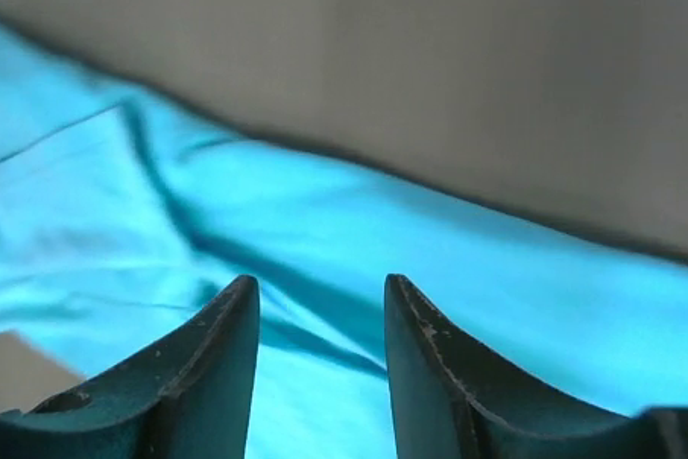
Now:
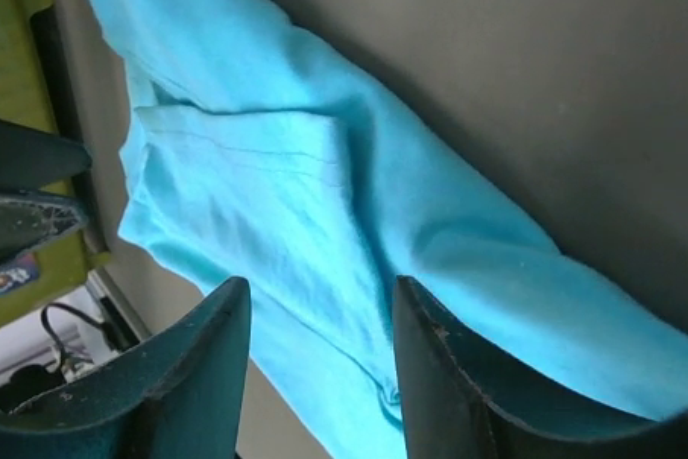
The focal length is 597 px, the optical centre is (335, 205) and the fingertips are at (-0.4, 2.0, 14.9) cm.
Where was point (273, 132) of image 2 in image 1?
[79, 135]
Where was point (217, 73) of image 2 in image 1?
[34, 112]
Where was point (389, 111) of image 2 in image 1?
[150, 98]
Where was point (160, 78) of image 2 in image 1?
out of view
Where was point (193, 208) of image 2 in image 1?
[21, 246]
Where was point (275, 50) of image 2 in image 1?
[75, 82]
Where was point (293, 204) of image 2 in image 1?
[101, 184]
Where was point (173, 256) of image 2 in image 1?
[3, 316]
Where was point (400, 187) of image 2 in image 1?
[166, 135]
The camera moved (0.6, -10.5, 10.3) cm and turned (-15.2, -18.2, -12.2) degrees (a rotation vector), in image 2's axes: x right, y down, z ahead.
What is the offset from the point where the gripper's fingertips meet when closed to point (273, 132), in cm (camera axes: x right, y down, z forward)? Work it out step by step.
In image 1: (79, 135)
Lens distortion: small
Corrected for the turn = (79, 135) rotated by (15.2, 18.2, 12.2) degrees = (308, -57)
Shift in y = -57 - 132 = -189 px
Pixels from centre = -57 - 205 = -262 px
Depth = (focal length × move down - pixels from centre × move ahead) / shift = (597 × (-10.5) - (-262) × 10.3) / (-189) = (-6268.5 - (-2698.6)) / (-189) = -3569.9 / (-189) = 18.9 cm
Right of the camera = (x - centre x) × depth / focal length = (273 - 335) × 18.9 / 597 = -2.0 cm
Down from the camera = (y - centre y) × depth / focal length = (132 - 205) × 18.9 / 597 = -2.3 cm
Offset = (right, down, depth) - fingertips = (-2.0, -2.3, 18.9) - (-0.4, 2.0, 14.9) = (-1.6, -4.3, 4.0) cm
Between the fingers? no
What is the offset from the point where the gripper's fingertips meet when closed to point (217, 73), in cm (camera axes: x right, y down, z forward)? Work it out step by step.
In image 1: (34, 112)
Lens distortion: small
Corrected for the turn = (34, 112) rotated by (15.2, 18.2, 12.2) degrees = (271, -87)
Shift in y = -87 - 73 = -160 px
Pixels from centre = -87 - 205 = -292 px
Depth = (focal length × move down - pixels from centre × move ahead) / shift = (597 × (-10.5) - (-292) × 10.3) / (-160) = (-6268.5 - (-3007.6)) / (-160) = -3260.9 / (-160) = 20.4 cm
Right of the camera = (x - centre x) × depth / focal length = (217 - 335) × 20.4 / 597 = -4.0 cm
Down from the camera = (y - centre y) × depth / focal length = (73 - 205) × 20.4 / 597 = -4.5 cm
Offset = (right, down, depth) - fingertips = (-4.0, -4.5, 20.4) - (-0.4, 2.0, 14.9) = (-3.6, -6.5, 5.5) cm
Between the fingers? no
